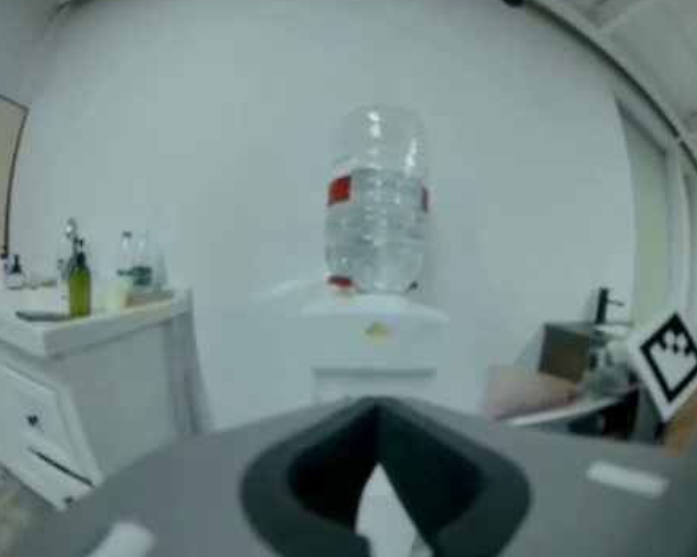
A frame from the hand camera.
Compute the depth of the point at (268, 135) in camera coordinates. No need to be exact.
About 29 in.
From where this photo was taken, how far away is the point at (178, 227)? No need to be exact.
About 28 in.
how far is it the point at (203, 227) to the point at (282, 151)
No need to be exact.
About 14 in.
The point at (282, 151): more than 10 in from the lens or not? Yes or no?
Yes.
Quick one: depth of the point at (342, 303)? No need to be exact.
About 19 in.
